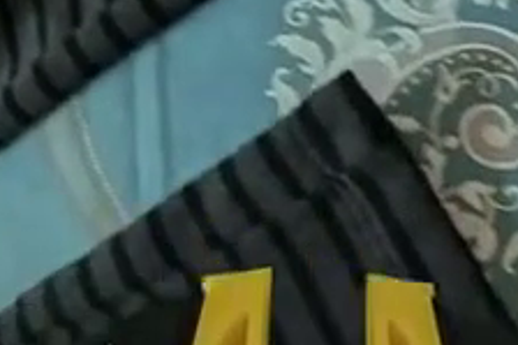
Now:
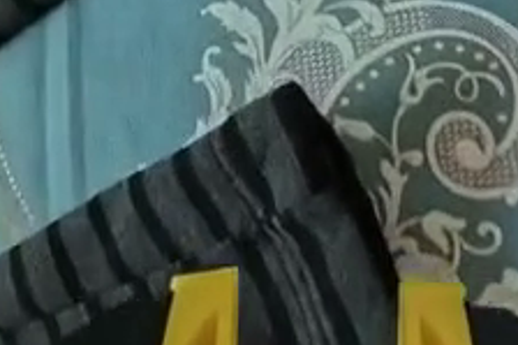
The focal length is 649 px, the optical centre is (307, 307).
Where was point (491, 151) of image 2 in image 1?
[511, 132]
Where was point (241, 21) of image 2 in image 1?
[304, 48]
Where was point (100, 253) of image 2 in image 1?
[194, 228]
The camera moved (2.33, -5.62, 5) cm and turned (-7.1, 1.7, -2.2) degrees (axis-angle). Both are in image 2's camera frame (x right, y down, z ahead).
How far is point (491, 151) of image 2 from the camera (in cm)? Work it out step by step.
In image 1: (511, 132)
Lens distortion: too large to triangulate
Depth ≈ 23.1 cm
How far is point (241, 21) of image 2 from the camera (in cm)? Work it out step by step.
In image 1: (304, 48)
Lens distortion: too large to triangulate
Depth ≈ 25.9 cm
